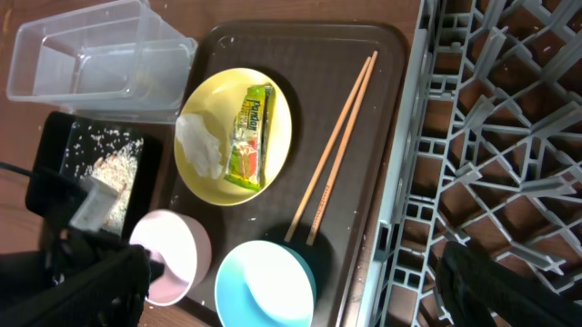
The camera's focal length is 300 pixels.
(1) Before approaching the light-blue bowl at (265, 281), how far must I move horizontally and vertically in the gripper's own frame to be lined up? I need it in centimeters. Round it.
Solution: Left by 3cm / down by 21cm.
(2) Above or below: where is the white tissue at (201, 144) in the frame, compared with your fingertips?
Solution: Above.
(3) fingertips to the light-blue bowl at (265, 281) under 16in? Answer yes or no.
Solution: Yes.
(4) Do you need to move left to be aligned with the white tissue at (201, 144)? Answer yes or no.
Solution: Yes.
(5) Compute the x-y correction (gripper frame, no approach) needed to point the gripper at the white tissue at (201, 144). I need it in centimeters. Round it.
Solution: Left by 12cm / down by 7cm.
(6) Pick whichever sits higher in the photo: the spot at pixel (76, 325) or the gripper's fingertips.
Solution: The gripper's fingertips.
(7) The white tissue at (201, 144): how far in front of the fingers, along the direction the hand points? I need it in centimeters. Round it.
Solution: 30cm.
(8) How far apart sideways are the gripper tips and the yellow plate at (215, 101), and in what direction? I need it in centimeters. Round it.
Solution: Left by 11cm.
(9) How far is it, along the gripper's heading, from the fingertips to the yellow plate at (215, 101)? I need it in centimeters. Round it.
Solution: 35cm.
